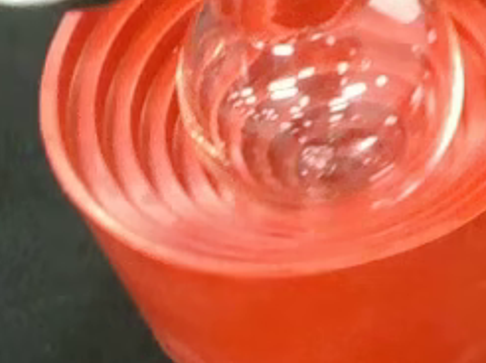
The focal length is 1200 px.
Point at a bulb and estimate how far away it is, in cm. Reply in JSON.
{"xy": [323, 83], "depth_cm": 19.4}
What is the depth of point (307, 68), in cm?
19.3
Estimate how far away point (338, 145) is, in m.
0.198
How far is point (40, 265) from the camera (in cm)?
24.9
